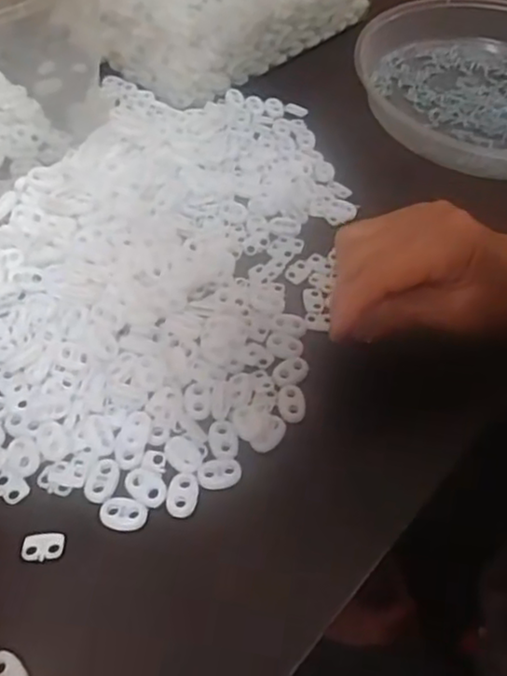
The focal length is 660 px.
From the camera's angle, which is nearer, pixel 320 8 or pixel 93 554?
pixel 93 554

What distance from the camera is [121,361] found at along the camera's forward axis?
379mm

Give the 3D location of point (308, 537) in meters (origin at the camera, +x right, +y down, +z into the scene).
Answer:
(0.028, 0.098, 0.336)

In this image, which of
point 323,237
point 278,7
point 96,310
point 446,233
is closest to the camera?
point 446,233

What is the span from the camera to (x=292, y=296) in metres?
0.423

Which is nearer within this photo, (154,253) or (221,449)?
(221,449)

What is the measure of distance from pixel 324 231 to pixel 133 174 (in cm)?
13.6

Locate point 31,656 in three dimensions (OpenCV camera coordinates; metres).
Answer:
(-0.094, 0.135, 0.301)

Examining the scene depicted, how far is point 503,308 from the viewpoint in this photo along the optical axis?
1.089 ft

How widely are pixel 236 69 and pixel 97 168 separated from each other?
0.547 feet

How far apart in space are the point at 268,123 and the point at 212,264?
163mm

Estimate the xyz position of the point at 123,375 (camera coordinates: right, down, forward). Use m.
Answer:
(-0.071, 0.020, 0.375)

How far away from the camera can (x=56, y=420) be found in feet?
1.181

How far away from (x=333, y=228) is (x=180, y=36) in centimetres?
20.5

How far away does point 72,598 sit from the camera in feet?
1.033

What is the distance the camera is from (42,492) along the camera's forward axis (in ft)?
1.126

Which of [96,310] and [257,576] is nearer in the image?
[257,576]

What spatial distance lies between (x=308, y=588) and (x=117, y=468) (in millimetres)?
112

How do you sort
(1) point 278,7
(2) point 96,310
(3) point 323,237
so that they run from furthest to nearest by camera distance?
1. (1) point 278,7
2. (3) point 323,237
3. (2) point 96,310

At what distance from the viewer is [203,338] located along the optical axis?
0.387 meters

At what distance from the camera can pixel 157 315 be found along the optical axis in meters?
0.396

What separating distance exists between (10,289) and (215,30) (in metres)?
0.266

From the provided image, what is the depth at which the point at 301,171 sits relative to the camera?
486 mm
